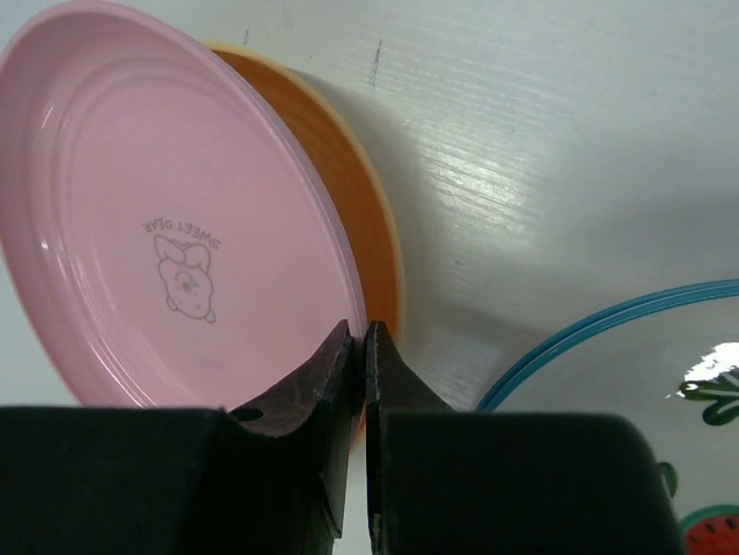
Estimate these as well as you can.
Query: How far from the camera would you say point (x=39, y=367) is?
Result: 27.8 cm.
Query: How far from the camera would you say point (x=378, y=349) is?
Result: 11.4 cm.
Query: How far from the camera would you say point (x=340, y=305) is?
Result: 15.8 cm.
